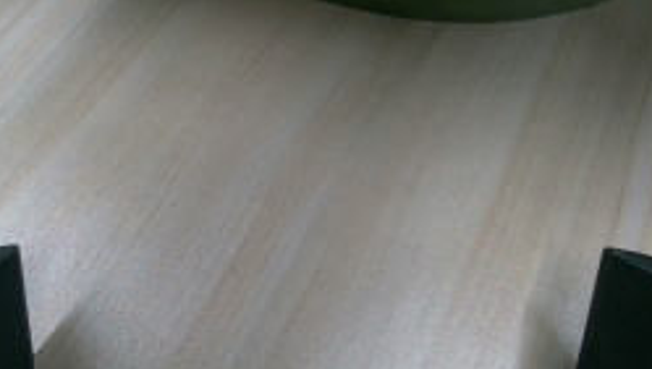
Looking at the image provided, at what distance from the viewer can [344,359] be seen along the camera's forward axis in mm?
98

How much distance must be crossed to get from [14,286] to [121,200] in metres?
0.04

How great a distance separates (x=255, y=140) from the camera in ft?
0.39

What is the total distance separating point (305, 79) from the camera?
12.9 centimetres

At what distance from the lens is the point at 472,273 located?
109 mm

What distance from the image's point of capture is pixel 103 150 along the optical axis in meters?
0.11

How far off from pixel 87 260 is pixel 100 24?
0.06 metres

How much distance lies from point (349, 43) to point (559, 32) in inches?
1.97

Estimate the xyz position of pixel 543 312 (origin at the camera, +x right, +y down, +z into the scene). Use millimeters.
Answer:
(39, 23, 107)

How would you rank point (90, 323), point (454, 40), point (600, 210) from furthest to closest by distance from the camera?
point (454, 40) > point (600, 210) > point (90, 323)

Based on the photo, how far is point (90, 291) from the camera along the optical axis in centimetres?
9.8

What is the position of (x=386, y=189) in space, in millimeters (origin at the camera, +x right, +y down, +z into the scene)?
(12, 1, 117)

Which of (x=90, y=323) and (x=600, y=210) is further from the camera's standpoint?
(x=600, y=210)

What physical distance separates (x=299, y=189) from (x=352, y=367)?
1.43 inches

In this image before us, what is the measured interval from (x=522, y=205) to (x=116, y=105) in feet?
0.28

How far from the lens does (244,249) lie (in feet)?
0.35

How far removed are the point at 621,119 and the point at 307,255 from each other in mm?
77

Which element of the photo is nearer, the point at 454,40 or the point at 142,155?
the point at 142,155

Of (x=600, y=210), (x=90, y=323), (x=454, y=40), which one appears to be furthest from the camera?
(x=454, y=40)

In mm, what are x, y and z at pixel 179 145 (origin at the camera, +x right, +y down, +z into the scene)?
(-31, -8, 116)

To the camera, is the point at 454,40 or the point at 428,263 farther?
the point at 454,40

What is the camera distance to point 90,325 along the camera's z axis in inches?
3.73

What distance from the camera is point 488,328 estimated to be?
0.341 ft
